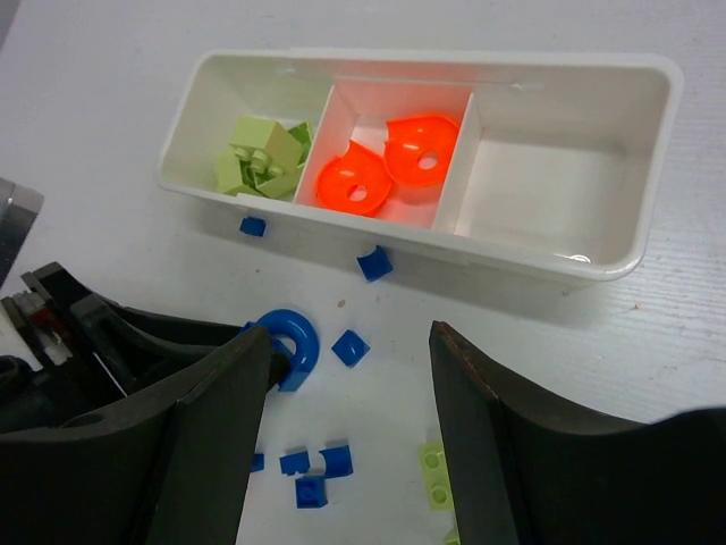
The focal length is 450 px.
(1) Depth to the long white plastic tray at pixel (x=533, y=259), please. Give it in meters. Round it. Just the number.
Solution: 0.18
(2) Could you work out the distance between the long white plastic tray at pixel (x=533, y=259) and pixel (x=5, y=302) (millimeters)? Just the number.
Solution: 227
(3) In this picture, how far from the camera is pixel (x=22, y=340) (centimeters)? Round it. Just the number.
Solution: 20
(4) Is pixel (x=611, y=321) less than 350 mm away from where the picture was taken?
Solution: yes
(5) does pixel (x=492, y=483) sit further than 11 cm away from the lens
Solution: no
